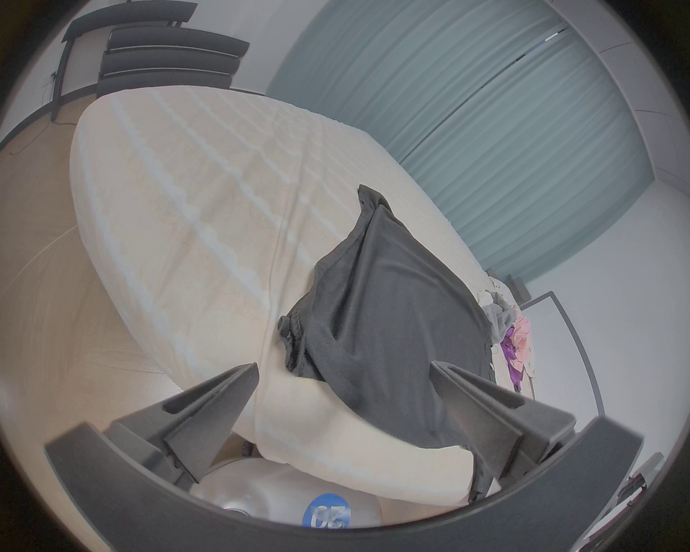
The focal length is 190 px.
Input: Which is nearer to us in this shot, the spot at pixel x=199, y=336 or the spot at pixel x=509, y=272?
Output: The spot at pixel x=199, y=336
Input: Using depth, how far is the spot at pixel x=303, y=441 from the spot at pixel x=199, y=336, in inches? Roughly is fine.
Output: 5 inches
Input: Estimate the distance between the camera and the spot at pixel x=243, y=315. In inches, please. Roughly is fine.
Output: 5 inches
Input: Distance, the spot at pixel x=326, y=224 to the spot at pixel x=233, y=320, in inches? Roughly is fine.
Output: 7 inches
